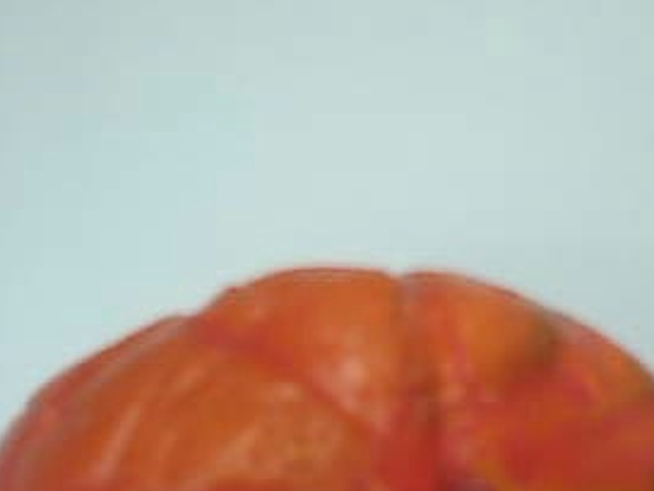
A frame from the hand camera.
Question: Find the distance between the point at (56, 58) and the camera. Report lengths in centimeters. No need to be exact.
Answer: Roughly 29 cm from the viewpoint.

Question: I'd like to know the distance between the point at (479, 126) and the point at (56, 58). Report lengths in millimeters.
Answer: Roughly 114 mm.

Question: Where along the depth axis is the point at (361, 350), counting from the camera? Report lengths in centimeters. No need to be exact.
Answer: Roughly 8 cm.

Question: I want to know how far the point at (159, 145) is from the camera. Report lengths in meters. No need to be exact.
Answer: It's roughly 0.28 m from the lens.

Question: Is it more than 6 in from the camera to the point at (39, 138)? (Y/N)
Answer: Y

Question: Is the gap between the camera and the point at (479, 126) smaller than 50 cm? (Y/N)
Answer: Y

